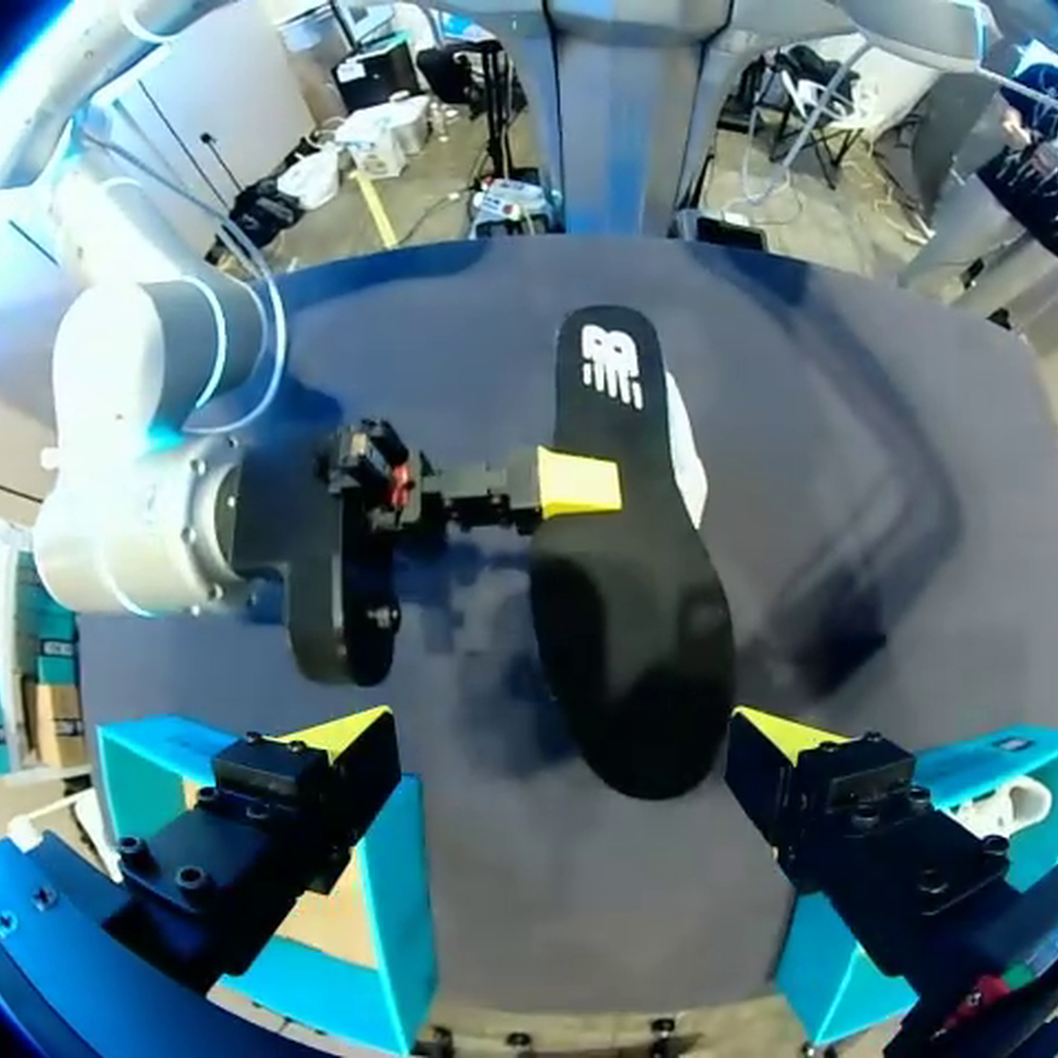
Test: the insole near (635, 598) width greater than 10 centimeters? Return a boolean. False
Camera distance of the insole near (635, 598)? 0.200 meters
